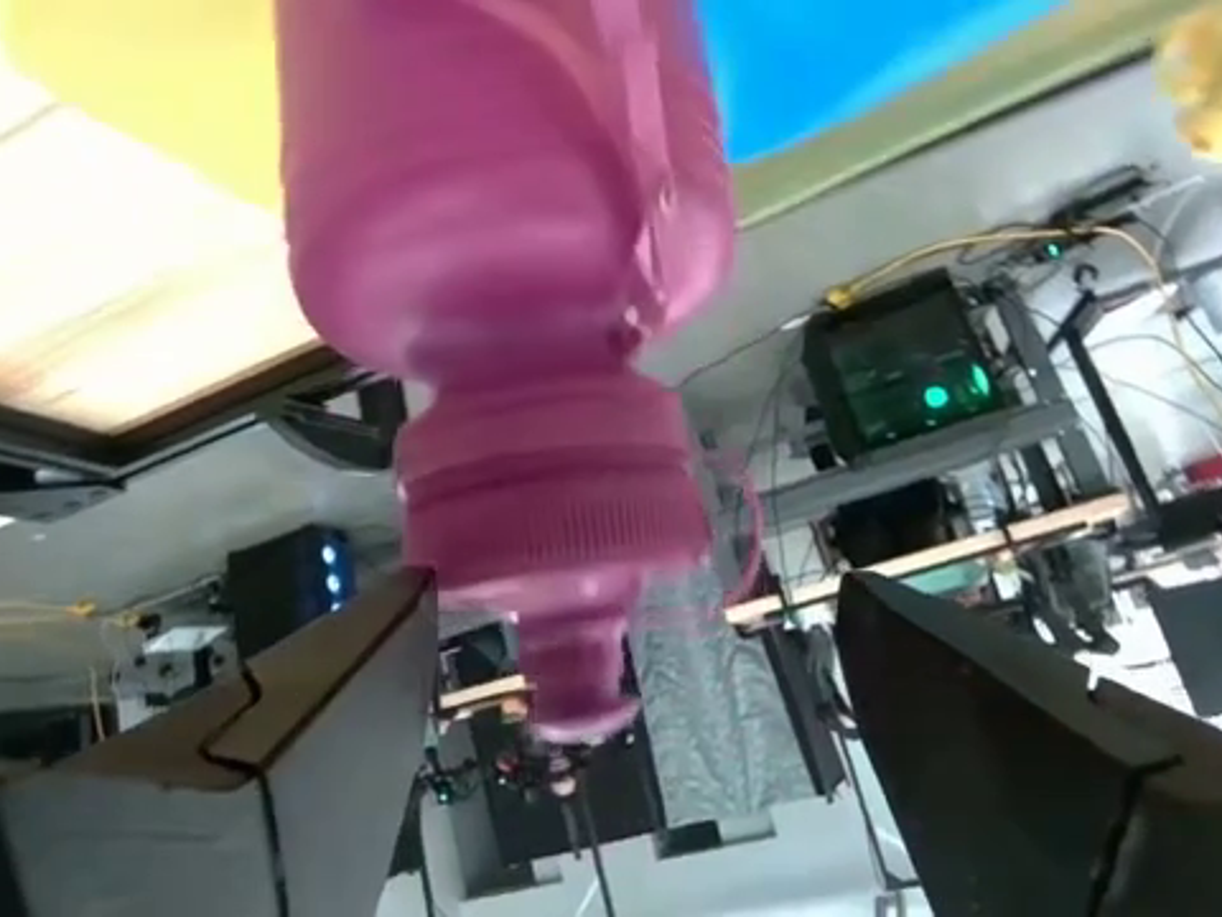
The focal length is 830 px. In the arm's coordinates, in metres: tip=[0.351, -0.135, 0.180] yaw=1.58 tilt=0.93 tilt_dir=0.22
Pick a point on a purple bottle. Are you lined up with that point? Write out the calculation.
Purple bottle: pixel (505, 177)
Spot straight below the gripper: (614, 519)
Offset right in the image ≈ -0.003 m
Offset up in the image ≈ 0.016 m
Image right, in the arm's axes = (cos(yaw), sin(yaw)) = (cos(1.58), sin(1.58)) = (-0.009, 1.000)
Image up, in the arm's axes = (-sin(yaw), cos(yaw)) = (-1.000, -0.009)
Move = offset right · image right + offset up · image up = -0.003 · (-0.009, 1.000) + 0.016 · (-1.000, -0.009) = (-0.016, -0.003) m
Target = tip + move = (0.351, -0.135) + (-0.016, -0.003) = (0.335, -0.138) m
Distance to move = √((-0.016)² + (-0.003)²) = 0.016 m
Lined up (within 0.02 m)? 0.016 < 0.02, so yes
